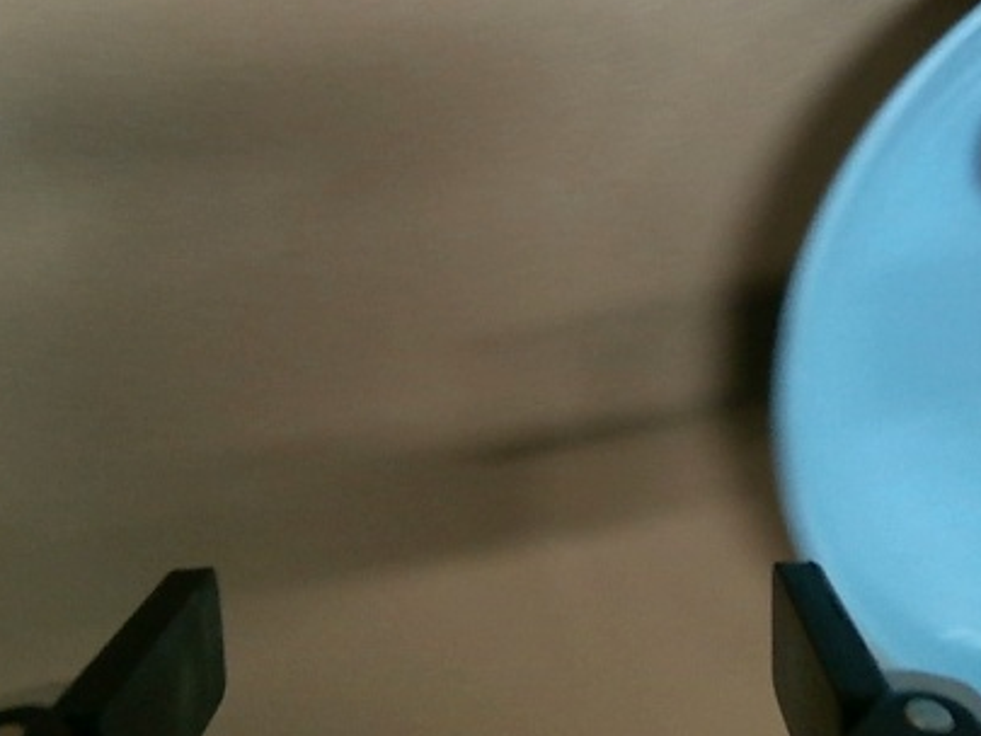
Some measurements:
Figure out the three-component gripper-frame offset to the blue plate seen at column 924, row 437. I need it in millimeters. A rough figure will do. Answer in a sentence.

To land the fingertips on the blue plate, translate the gripper 96mm to the right, 6mm up and 55mm forward.

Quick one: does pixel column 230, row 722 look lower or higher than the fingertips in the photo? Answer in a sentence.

In the photo, pixel column 230, row 722 appears lower than the fingertips.

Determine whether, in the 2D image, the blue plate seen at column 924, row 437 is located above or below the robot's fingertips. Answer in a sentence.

The blue plate seen at column 924, row 437 appears above the robot's fingertips in the 2D image.

